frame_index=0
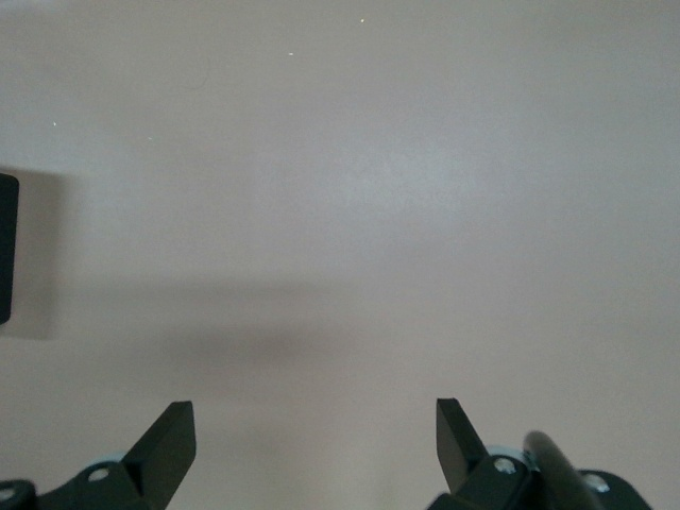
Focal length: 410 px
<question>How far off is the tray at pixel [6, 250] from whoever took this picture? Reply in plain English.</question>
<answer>Maybe 58.9 centimetres.</answer>
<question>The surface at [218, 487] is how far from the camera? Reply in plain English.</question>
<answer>64.7 centimetres.</answer>
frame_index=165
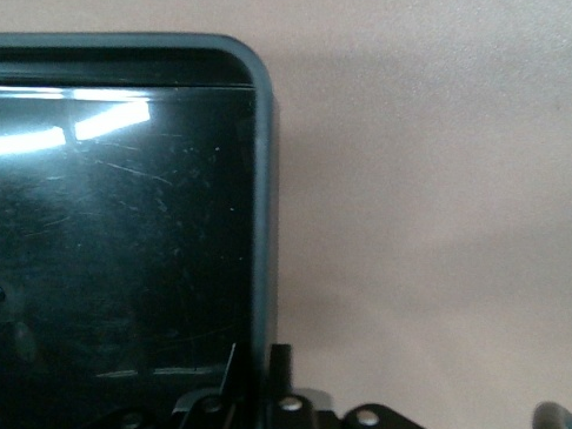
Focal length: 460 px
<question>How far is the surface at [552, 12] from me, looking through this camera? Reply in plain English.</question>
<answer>I'd say 18.5 centimetres.</answer>
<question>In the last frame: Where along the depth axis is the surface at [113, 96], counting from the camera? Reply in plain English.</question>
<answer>Depth: 18.2 centimetres.</answer>
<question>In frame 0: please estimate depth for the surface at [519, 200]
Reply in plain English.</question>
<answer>61.1 centimetres or so.</answer>
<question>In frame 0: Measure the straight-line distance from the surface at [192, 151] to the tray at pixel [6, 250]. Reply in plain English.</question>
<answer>30.3 centimetres</answer>
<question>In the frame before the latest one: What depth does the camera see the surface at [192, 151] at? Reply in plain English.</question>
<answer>Its depth is about 60.2 centimetres.</answer>
